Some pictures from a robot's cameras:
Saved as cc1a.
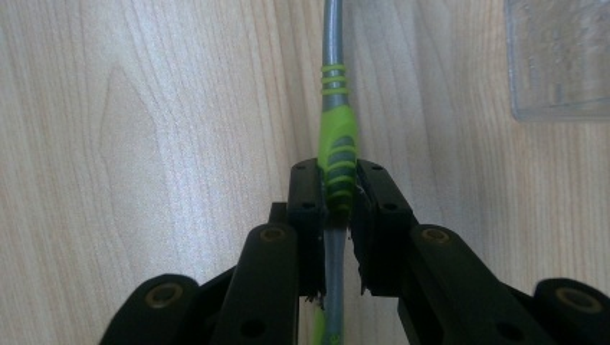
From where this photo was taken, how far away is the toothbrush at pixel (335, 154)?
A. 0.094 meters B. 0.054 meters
A
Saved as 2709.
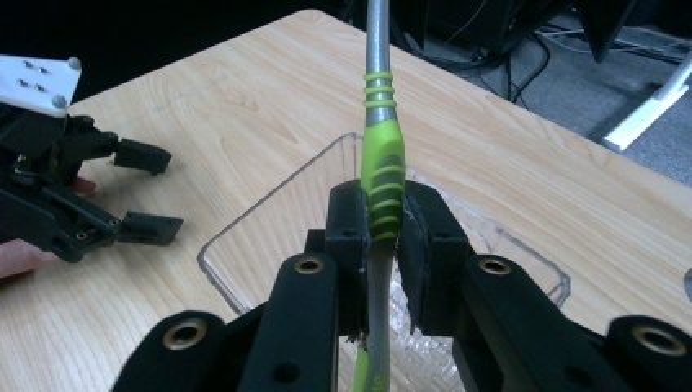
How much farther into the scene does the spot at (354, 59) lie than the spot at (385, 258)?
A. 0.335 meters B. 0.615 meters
A
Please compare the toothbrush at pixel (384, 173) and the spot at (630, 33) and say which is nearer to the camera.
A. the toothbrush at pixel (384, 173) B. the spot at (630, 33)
A
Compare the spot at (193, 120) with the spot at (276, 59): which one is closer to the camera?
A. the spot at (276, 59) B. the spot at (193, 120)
B
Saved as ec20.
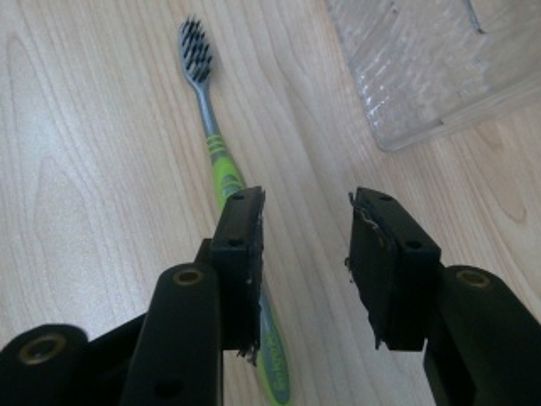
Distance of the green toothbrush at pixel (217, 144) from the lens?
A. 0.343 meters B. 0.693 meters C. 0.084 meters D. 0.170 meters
D
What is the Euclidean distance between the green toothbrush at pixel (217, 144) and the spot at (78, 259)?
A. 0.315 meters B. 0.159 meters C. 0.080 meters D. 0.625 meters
C
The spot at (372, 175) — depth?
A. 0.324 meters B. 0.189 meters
B
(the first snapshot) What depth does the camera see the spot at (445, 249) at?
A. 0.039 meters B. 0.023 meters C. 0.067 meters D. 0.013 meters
C
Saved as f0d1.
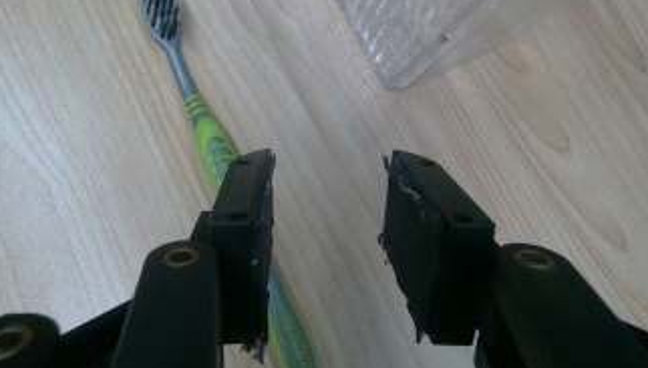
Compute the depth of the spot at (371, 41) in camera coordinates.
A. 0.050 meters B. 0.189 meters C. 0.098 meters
B
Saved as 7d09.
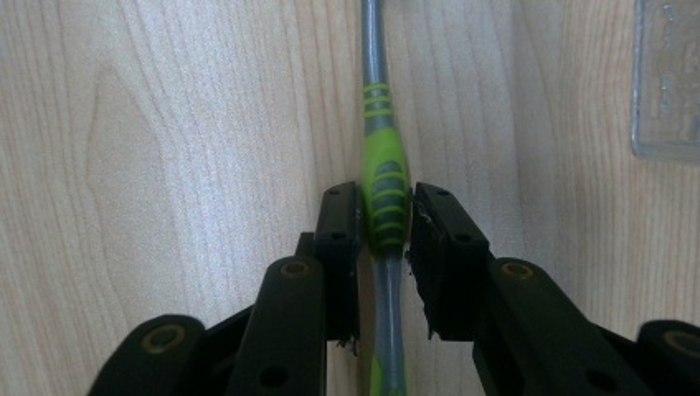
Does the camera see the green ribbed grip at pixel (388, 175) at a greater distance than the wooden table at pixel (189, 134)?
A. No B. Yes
A
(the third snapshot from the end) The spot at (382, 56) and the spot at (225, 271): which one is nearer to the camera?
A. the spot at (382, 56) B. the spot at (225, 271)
B
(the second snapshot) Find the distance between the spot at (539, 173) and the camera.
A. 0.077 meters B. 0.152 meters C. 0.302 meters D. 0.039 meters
C
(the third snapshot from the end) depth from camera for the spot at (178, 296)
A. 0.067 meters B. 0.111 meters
A
